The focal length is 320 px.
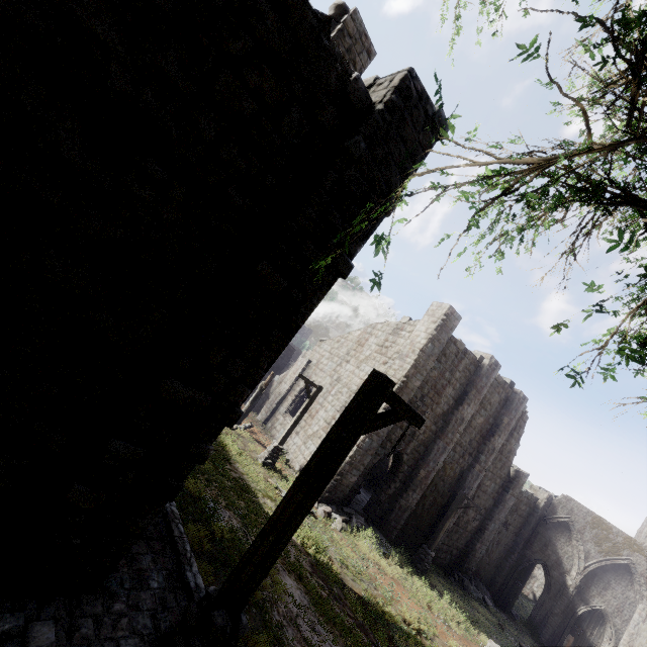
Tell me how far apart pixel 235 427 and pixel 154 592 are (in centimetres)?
1301

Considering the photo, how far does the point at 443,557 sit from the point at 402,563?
8.63 m

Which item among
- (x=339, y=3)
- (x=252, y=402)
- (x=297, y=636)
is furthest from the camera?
(x=252, y=402)

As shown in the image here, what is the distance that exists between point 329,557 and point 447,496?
1216cm

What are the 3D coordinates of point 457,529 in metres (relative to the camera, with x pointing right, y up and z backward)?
(9.06, -13.92, -21.89)

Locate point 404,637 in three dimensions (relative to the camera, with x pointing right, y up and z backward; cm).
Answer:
(254, -978, -1008)

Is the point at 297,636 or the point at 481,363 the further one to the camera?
the point at 481,363

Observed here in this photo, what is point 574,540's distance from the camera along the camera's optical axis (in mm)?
24516

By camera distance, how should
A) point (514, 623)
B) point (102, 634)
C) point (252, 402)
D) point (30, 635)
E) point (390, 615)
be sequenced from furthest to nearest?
point (514, 623), point (252, 402), point (390, 615), point (102, 634), point (30, 635)

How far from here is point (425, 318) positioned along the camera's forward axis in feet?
59.8

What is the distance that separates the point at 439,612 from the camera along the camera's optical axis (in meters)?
13.0

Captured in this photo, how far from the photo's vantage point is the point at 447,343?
18.4 meters

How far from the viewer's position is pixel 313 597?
29.0ft

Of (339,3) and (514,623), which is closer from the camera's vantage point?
(339,3)

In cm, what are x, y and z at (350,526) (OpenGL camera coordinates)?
(125, -949, -1514)

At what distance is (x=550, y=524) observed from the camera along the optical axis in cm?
2539

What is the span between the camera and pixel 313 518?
13766mm

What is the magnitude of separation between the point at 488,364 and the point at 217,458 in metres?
16.0

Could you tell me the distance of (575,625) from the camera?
911 inches

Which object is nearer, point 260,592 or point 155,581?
point 155,581

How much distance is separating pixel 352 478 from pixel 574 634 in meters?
22.6

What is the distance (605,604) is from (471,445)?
16069 millimetres

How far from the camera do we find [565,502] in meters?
25.4
